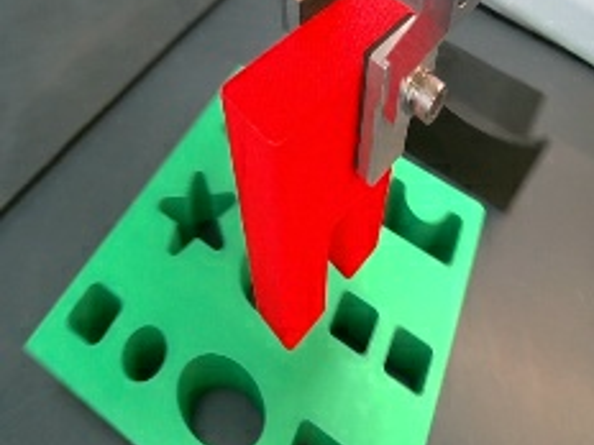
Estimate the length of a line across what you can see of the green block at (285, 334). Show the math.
Physical size ≈ 23.8 cm
Edges: (81, 272), (441, 382)
Size in the image = sqrt((441 - 81)^2 + (382 - 272)^2) = 376 px
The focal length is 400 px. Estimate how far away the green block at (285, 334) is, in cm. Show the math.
Depth = focal length * physical size / size in the image = 400 * 23.8 / 376 = 25.3 cm
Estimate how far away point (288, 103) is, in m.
0.11
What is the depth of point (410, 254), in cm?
29.0
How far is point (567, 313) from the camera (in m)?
0.34
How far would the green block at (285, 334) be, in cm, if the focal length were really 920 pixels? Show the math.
Depth = focal length * physical size / size in the image = 920 * 23.8 / 376 = 58.2 cm
